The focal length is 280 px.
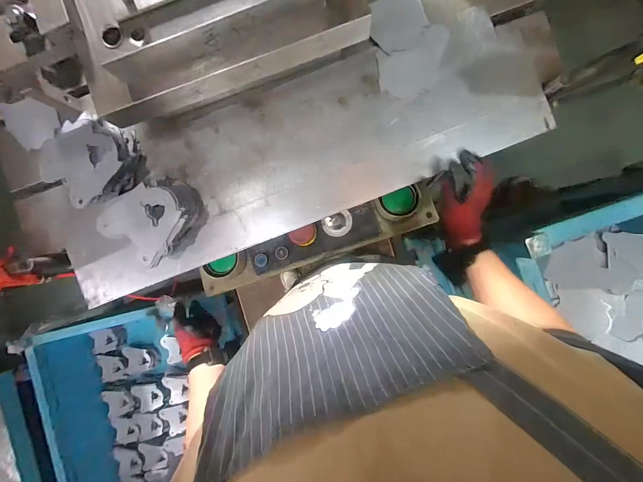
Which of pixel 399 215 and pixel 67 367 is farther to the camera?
pixel 67 367

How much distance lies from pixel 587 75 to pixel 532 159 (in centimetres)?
45.6

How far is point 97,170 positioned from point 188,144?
0.168m

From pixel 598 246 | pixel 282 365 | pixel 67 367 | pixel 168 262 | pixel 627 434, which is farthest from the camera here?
pixel 67 367

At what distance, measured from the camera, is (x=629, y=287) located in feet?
2.224

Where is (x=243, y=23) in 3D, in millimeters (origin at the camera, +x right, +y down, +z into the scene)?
(-109, -302, 387)

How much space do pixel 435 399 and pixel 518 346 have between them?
0.074 m

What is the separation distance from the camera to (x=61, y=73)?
60.7 cm

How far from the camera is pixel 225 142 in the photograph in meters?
0.572

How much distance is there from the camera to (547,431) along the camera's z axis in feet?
0.524

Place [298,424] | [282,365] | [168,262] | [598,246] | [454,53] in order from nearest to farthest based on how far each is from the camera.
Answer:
[298,424], [282,365], [454,53], [168,262], [598,246]

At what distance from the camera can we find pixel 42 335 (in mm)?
1194

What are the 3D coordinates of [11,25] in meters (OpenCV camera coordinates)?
(-0.475, -0.331, 0.427)

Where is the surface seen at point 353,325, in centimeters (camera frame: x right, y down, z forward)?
(3.1, 8.1, 26.5)

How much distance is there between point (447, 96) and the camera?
530 millimetres

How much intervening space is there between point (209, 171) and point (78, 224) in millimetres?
335

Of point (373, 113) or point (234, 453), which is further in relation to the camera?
point (373, 113)

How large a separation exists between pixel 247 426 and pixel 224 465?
0.090 ft

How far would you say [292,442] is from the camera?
0.200 metres

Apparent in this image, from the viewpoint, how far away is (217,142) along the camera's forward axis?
574 millimetres

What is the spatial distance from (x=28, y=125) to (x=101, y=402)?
4.402 feet

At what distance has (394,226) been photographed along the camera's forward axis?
619 mm

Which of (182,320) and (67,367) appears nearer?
(182,320)
